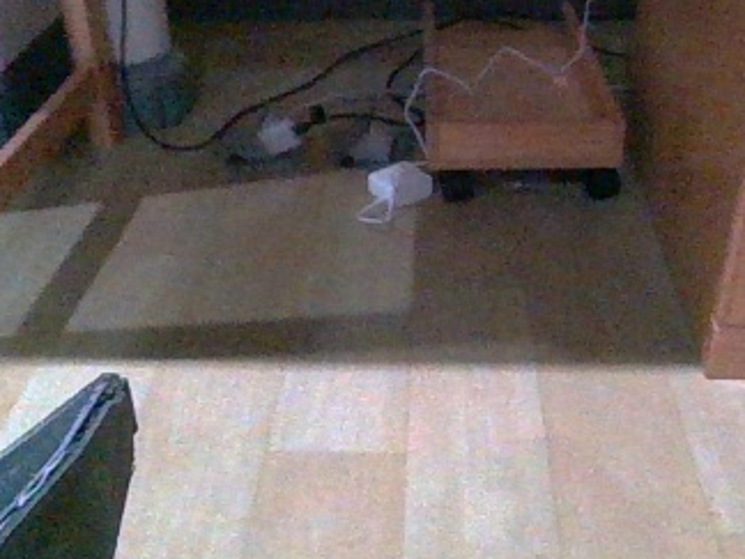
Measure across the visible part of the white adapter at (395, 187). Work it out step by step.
Actual span ≈ 8.8 cm
Edges: (366, 205), (423, 171)
Span in pixels = √((423 - 366)² + (205 - 171)²) = 66 px
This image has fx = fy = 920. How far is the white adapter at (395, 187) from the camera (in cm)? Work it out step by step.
Depth = focal length × actual span / span in pixels = 920 × 8.8 / 66 = 122.7 cm
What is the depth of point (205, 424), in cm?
85.2
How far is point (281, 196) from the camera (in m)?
1.198
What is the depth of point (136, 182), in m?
1.226
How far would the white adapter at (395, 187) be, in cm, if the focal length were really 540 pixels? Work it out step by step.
Depth = focal length × actual span / span in pixels = 540 × 8.8 / 66 = 72.0 cm
